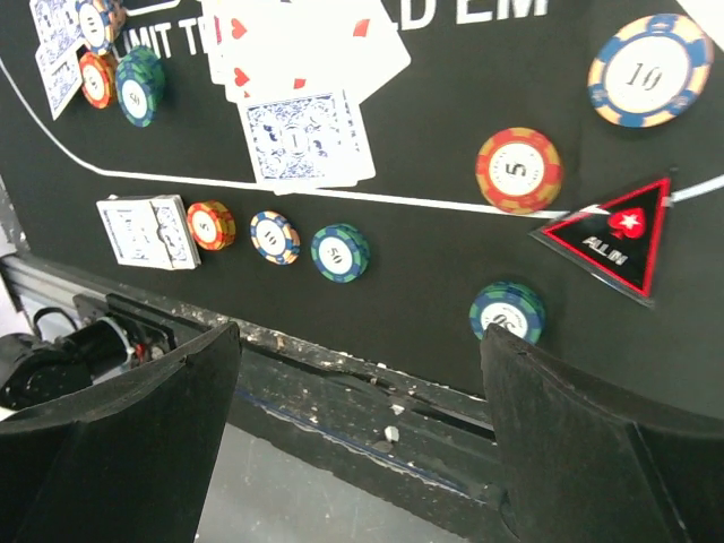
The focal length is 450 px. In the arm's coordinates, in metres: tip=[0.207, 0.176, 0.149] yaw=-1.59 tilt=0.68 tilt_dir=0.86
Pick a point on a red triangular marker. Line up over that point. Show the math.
Red triangular marker: pixel (612, 238)
Spot straight below the gripper: (486, 223)
Error right in the picture ≈ 0.065 m
Error up in the picture ≈ 0.006 m, after correcting for the viewing angle (in raw pixels, the point is below the landing spot)
Picture right, in the arm's axes = (cos(yaw), sin(yaw)) = (cos(-1.59), sin(-1.59)) = (-0.019, -1.000)
Picture up, in the arm's axes = (-sin(yaw), cos(yaw)) = (1.000, -0.019)
Move = error right × picture right + error up × picture up = 0.065 × (-0.019, -1.000) + 0.006 × (1.000, -0.019) = (0.005, -0.065) m
Goal = tip + move = (0.207, 0.176) + (0.005, -0.065) = (0.212, 0.111) m
Distance to move = √(0.005² + (-0.065)²) = 0.065 m
Lined up before moving (within 0.02 m)? 0.065 ≥ 0.02, so no
